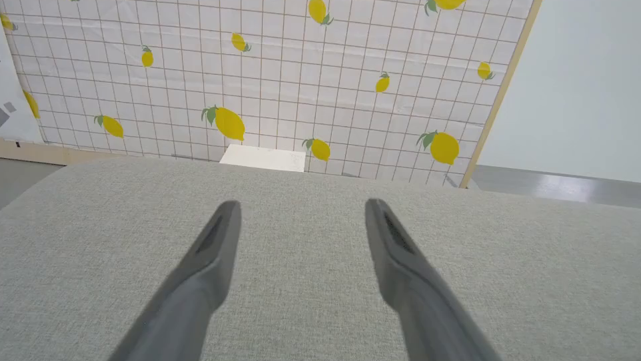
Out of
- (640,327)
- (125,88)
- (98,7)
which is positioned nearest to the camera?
(640,327)

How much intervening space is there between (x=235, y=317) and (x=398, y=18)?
0.732 m

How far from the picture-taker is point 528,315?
0.794ft

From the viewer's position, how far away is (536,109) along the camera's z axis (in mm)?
1035

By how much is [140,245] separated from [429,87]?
75.3cm

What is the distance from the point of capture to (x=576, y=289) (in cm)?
27.3

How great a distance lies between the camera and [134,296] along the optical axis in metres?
0.212

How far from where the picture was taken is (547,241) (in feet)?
1.078

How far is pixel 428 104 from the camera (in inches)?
33.08

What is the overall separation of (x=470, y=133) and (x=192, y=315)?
36.44 inches

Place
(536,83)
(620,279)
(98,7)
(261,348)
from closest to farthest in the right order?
1. (261,348)
2. (620,279)
3. (98,7)
4. (536,83)

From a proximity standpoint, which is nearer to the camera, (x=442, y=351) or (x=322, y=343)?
(x=442, y=351)

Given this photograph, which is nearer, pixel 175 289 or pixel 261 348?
pixel 175 289

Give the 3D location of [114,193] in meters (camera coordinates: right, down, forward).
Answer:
(-0.214, 0.013, 0.317)

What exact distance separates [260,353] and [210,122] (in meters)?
0.763

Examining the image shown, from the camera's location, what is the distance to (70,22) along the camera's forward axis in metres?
0.714

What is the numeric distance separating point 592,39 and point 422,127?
0.540m

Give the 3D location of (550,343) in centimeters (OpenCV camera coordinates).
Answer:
(15.5, 11.0, 22.5)

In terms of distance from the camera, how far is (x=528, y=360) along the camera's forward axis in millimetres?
211

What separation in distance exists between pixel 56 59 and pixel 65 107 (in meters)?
0.130

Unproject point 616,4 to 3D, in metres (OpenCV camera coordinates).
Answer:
(0.770, -0.458, 0.881)

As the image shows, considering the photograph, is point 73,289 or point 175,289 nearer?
point 175,289

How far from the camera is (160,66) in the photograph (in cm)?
77.6
